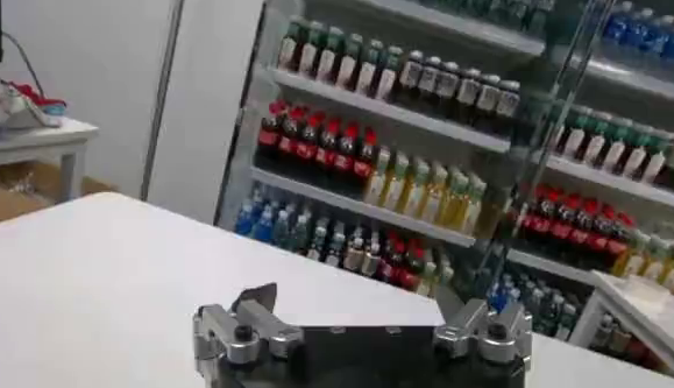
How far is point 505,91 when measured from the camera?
1.362 m

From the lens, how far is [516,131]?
1349mm

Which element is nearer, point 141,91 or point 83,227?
point 83,227

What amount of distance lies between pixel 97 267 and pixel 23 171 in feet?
6.856

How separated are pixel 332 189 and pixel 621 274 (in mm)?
1116

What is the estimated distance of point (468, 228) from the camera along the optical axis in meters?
1.414

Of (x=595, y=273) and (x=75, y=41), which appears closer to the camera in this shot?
(x=595, y=273)

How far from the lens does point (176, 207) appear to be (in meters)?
2.141

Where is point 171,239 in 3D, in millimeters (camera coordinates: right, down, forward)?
(-255, 70, 589)

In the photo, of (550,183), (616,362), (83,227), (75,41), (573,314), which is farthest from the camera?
(75,41)

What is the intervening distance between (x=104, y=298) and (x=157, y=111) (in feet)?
5.998

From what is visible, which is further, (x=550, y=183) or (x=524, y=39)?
(x=550, y=183)

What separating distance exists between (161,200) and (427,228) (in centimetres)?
151.1

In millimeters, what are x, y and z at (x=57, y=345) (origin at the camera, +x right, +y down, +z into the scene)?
(-252, 137, 341)

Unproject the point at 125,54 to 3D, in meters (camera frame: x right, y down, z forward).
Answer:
(-1.104, -0.728, 1.988)

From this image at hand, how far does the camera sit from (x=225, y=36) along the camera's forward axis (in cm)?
193.4

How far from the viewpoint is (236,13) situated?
75.19 inches

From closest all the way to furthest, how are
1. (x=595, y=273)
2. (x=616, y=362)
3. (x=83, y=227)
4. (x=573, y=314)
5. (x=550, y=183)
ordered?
(x=83, y=227) → (x=616, y=362) → (x=595, y=273) → (x=573, y=314) → (x=550, y=183)

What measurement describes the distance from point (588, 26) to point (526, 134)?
35.9cm

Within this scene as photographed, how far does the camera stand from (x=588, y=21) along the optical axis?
114.6cm

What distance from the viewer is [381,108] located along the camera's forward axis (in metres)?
1.350

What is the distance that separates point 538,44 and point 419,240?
2.668 ft

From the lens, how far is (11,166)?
200.3 cm
